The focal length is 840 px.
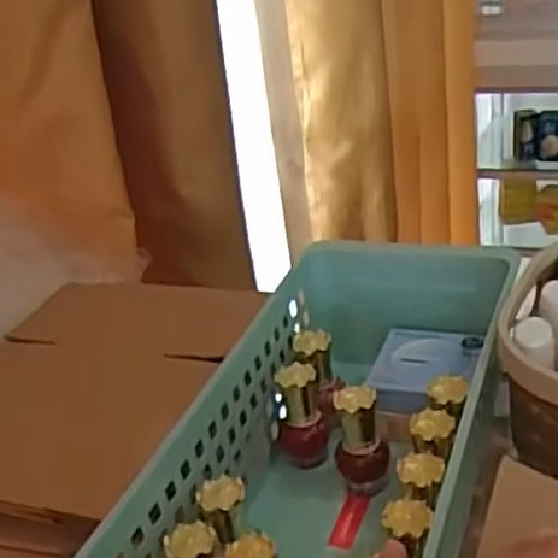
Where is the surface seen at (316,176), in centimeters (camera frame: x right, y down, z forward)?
(4.9, -13.3, 110.7)

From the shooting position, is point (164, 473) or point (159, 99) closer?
point (164, 473)

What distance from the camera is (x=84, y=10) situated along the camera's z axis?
63.5cm

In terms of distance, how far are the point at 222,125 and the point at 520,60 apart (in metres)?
1.148

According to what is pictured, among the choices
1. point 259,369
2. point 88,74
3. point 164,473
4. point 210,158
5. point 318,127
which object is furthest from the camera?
point 318,127

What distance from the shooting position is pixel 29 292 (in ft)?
2.128

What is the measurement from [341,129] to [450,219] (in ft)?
1.595

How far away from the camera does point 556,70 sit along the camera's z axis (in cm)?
170.4

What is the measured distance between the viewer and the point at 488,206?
205.3 cm

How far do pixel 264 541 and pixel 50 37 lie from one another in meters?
0.429

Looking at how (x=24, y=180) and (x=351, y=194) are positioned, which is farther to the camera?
(x=351, y=194)

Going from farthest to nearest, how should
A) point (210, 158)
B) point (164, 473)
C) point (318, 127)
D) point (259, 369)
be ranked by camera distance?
point (318, 127) > point (210, 158) > point (259, 369) > point (164, 473)

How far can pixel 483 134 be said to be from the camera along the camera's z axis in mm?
2050

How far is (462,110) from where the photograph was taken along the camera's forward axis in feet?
4.835

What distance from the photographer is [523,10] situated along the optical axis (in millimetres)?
1670

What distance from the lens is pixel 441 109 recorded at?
1.347m

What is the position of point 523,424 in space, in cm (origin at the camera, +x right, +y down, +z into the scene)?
(12.3, 7.3, 41.7)

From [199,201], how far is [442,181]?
31.15 inches

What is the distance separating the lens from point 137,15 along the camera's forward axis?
0.654 metres

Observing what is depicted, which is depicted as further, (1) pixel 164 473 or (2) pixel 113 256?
(2) pixel 113 256

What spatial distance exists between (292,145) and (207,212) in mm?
385

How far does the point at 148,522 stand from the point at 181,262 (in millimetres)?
418

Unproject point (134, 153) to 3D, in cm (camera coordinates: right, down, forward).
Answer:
(-12.1, -10.5, 72.3)
